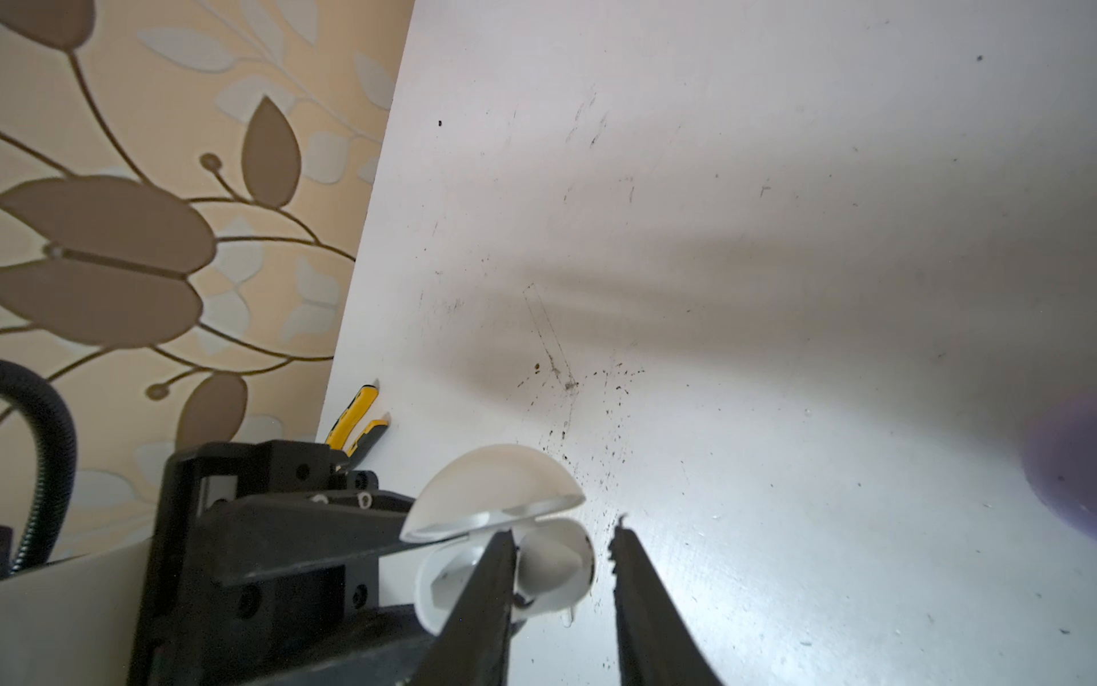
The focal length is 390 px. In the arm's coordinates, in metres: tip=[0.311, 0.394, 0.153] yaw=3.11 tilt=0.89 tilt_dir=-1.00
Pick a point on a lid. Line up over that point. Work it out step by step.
Lid: at (504, 484)
Spot straight below the gripper: (575, 544)
Offset right in the picture ≈ -0.011 m
Offset up in the picture ≈ 0.015 m
Picture right, in the arm's axes = (cos(yaw), sin(yaw)) = (cos(3.11), sin(3.11)) = (-1.000, 0.032)
Picture up, in the arm's axes = (-sin(yaw), cos(yaw)) = (-0.032, -1.000)
Move = offset right · picture right + offset up · picture up = -0.011 · (-1.000, 0.032) + 0.015 · (-0.032, -1.000) = (0.011, -0.015) m
Goal = tip + move = (0.311, 0.394) + (0.011, -0.015) = (0.322, 0.379) m
Length of the move = √(0.011² + (-0.015)²) = 0.019 m
Lined up already (within 0.02 m)? 0.019 < 0.02, so yes
